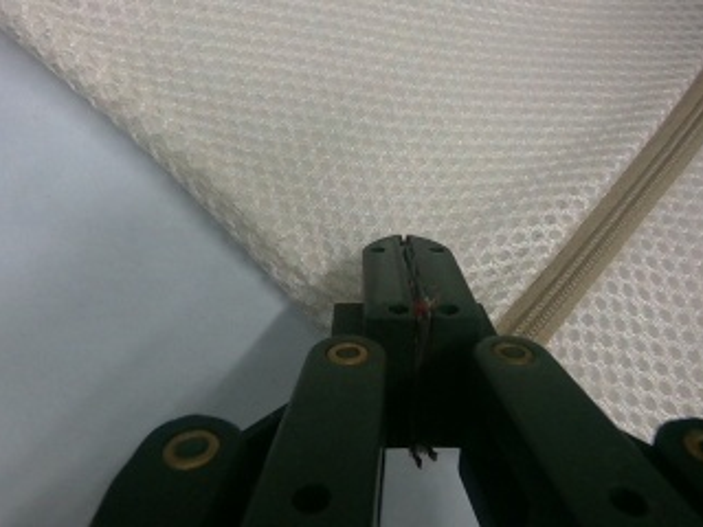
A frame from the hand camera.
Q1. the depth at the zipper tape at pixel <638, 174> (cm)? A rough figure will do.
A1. 13 centimeters

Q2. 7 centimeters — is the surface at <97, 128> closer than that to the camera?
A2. No

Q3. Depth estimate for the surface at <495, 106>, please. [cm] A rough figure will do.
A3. 13 centimeters

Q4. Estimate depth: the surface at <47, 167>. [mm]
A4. 105 millimeters

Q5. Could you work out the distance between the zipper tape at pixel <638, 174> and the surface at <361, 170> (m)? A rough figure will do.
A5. 0.08 meters

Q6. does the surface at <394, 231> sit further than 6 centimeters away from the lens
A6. Yes

